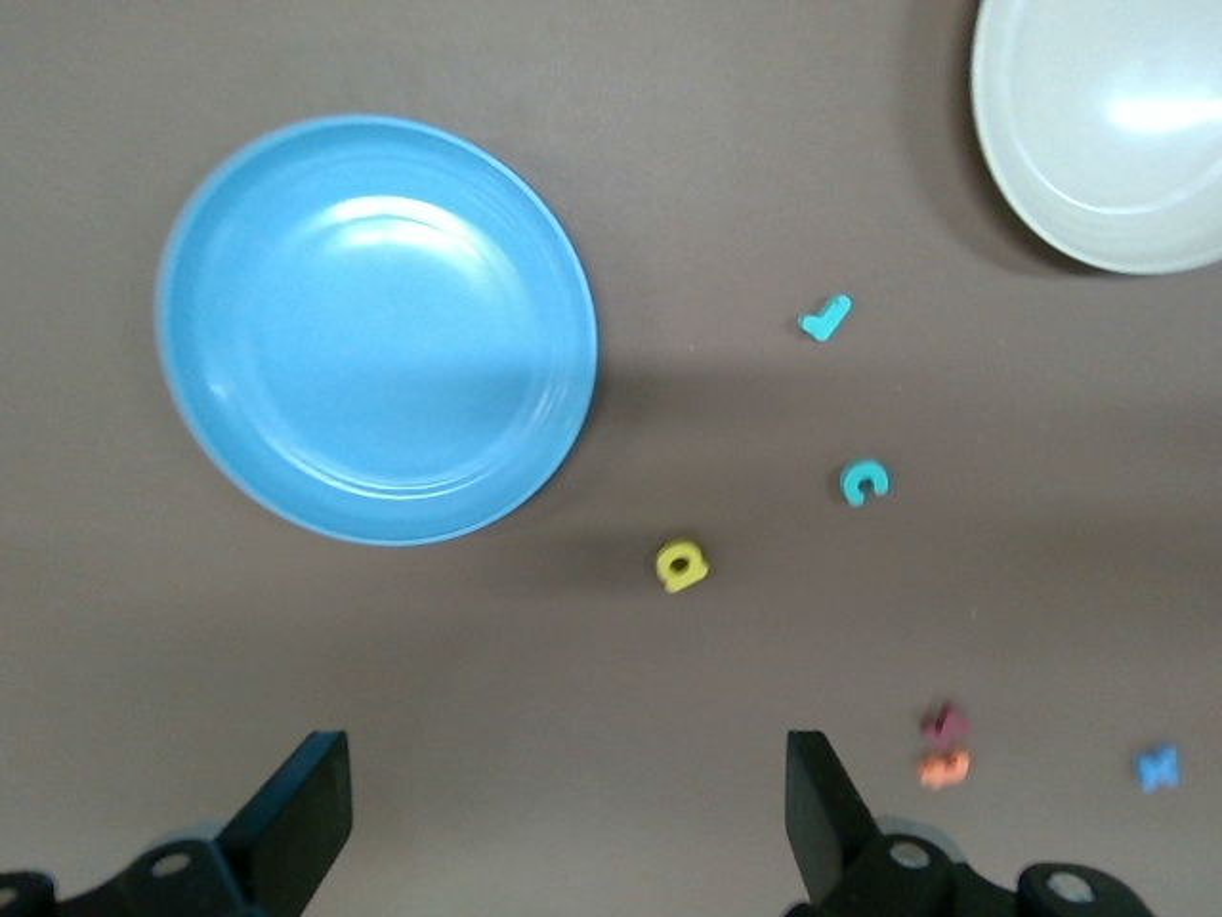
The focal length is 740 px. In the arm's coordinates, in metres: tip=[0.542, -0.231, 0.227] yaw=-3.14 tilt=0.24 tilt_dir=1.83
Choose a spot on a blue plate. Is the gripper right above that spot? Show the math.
Blue plate: pixel (379, 335)
Where the gripper would land: (568, 457)
Offset right in the image ≈ -0.089 m
Offset up in the image ≈ 0.060 m
Image right, in the arm's axes = (cos(yaw), sin(yaw)) = (cos(-3.14), sin(-3.14)) = (-1.000, -0.002)
Image up, in the arm's axes = (-sin(yaw), cos(yaw)) = (0.002, -1.000)
Move = offset right × image right + offset up × image up = -0.089 × (-1.000, -0.002) + 0.060 × (0.002, -1.000) = (0.089, -0.060) m
New position = tip + move = (0.542, -0.231) + (0.089, -0.060) = (0.631, -0.291) m
Length of the move = √(0.089² + (-0.060)²) = 0.107 m
Lined up (within 0.02 m)? 0.107 ≥ 0.02, so no
